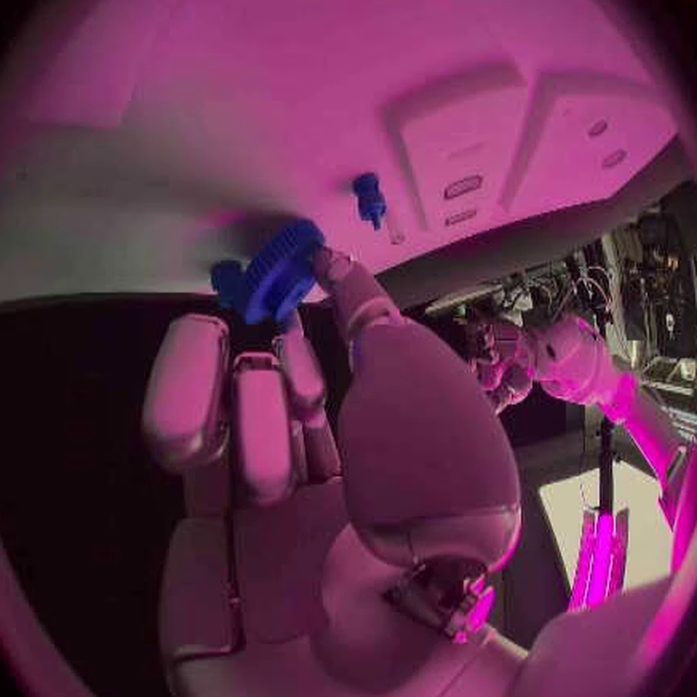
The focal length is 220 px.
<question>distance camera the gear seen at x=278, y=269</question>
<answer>10.2cm</answer>
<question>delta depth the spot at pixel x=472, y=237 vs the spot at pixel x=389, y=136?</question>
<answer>12.3cm</answer>
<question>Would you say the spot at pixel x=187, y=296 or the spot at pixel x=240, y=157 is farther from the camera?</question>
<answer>the spot at pixel x=187, y=296</answer>
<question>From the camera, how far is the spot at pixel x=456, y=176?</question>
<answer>9.0cm</answer>
